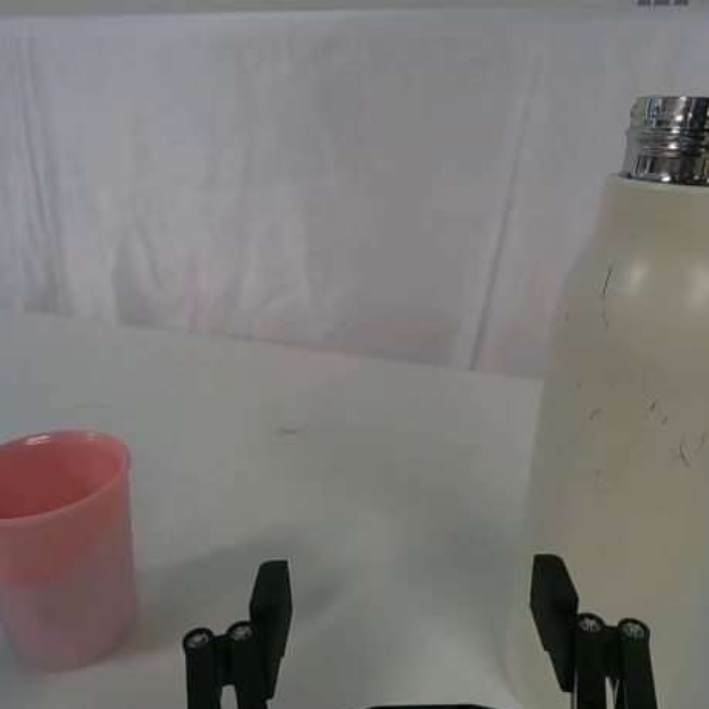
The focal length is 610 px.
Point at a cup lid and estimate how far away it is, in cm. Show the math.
Location: (703, 142)
Endpoints: (700, 184), (705, 97)
Size in pixels = √((705 - 700)² + (184 - 97)²) = 87 px
Real size ≈ 2.2 cm
Depth = focal length · real size / size in pixels = 610 · 2.2 / 87 = 15.4 cm
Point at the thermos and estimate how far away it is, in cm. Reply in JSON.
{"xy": [657, 448], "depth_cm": 17.9}
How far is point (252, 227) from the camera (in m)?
0.64
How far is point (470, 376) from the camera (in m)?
0.56
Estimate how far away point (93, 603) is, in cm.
24.8
